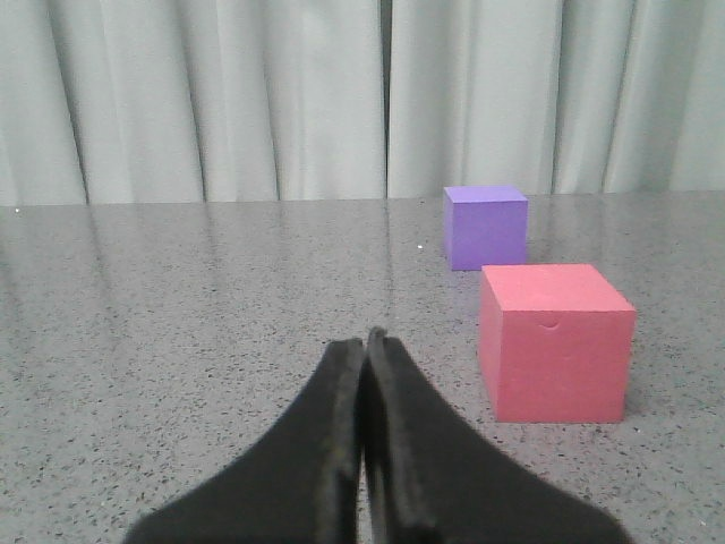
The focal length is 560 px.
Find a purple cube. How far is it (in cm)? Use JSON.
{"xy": [484, 218], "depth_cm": 45.2}
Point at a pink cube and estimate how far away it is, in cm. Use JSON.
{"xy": [557, 325], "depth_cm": 25.8}
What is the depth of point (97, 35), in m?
0.643
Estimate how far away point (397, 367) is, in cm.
10.1
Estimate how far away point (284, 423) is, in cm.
8.1
